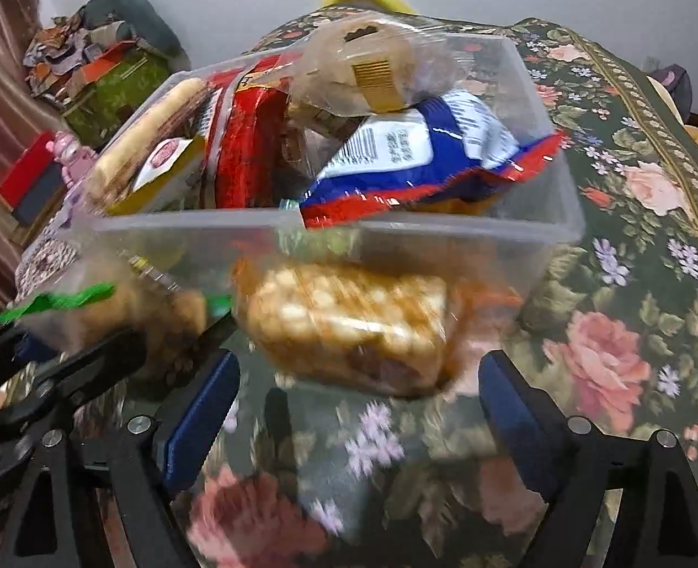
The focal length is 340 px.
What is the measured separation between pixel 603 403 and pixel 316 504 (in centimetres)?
12.7

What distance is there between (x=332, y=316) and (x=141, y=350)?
8.1cm

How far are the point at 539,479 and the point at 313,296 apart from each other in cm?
8.9

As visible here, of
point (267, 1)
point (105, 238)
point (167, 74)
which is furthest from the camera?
point (167, 74)

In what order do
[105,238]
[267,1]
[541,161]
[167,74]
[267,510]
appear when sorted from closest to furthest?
[541,161]
[267,510]
[105,238]
[267,1]
[167,74]

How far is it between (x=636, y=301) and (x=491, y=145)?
0.119 metres

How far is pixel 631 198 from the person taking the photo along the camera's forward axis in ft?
0.523

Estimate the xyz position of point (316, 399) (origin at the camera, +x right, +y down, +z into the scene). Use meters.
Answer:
(-0.014, 0.049, 0.140)

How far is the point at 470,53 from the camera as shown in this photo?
0.163m

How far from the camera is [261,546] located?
0.355ft

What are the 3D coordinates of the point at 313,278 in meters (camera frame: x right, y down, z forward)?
(-0.013, -0.002, 0.119)

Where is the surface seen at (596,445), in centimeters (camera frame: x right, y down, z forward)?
(5.7, 3.9, 5.8)

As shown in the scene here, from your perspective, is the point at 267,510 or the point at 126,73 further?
the point at 126,73

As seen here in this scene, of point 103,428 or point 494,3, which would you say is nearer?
point 103,428

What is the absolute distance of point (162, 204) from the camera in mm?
154

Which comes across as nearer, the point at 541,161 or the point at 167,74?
the point at 541,161

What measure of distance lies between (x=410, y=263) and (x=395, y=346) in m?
0.027

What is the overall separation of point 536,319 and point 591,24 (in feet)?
4.875

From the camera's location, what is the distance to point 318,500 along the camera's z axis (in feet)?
0.382

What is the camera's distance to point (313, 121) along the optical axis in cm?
17.4

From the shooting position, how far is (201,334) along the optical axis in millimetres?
164

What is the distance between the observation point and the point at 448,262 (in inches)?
4.11

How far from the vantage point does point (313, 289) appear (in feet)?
0.384
